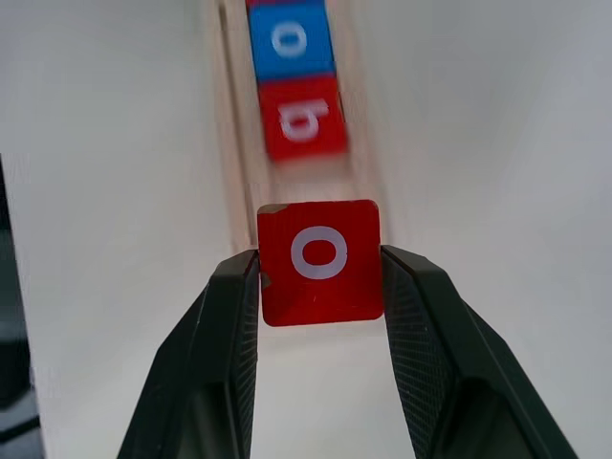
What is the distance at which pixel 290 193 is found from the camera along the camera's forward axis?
6.49 inches

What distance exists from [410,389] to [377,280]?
1.17 inches

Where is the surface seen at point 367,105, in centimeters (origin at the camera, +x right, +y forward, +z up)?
(3.0, 16.8, 5.5)

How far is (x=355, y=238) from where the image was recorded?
99 millimetres

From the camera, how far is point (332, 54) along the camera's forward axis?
166mm

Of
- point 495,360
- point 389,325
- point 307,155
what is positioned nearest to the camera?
point 495,360

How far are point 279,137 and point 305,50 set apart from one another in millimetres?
40

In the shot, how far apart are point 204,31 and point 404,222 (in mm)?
125

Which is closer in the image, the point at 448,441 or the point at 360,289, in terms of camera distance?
the point at 448,441

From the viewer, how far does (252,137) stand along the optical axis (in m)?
0.17

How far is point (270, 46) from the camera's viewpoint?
0.539ft

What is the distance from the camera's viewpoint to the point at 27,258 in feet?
0.55

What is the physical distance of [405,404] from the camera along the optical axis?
80 millimetres

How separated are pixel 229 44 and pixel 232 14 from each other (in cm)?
1.4

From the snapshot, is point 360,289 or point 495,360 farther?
point 360,289

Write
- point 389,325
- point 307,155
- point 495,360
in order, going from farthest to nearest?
point 307,155 → point 389,325 → point 495,360

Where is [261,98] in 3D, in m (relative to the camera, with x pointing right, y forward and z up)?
(-0.017, 0.164, 0.057)

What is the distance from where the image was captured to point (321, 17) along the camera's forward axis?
166 mm

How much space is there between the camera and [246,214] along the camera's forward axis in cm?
16.5

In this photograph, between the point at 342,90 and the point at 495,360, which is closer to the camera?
the point at 495,360

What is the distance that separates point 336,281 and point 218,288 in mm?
35

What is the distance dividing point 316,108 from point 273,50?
3.2 cm

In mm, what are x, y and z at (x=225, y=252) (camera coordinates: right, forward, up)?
(-33, 164, -10)
